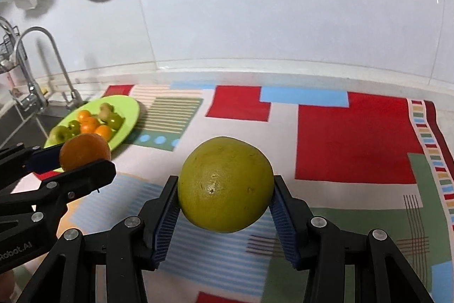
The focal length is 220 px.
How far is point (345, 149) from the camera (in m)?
0.262
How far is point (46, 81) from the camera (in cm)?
60.3
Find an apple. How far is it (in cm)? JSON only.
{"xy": [60, 134], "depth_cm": 30.3}
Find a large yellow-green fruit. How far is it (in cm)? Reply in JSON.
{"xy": [226, 183], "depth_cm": 8.9}
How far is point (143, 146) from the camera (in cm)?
31.9
